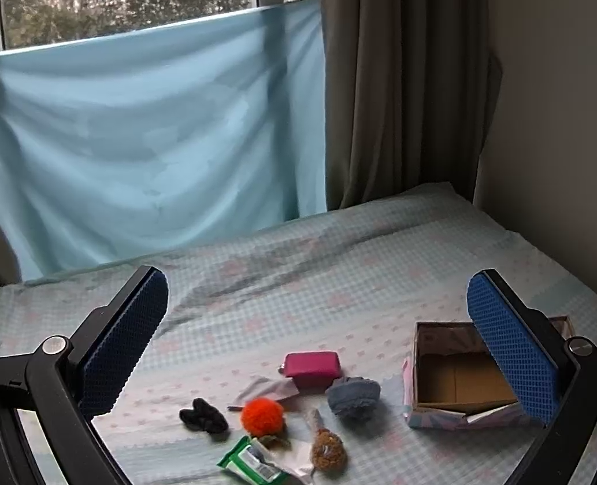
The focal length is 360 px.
<question>How far from the camera would you say point (91, 220) is?</question>
<answer>about 1055mm</answer>
<question>Does the camera see point (154, 318) from a shorter distance than point (152, 72)?</question>
<answer>yes</answer>
<question>What's the depth to point (434, 44)?</question>
<answer>about 933mm</answer>
<question>Find the distance between point (26, 111) and the camera.</question>
<answer>about 799mm</answer>
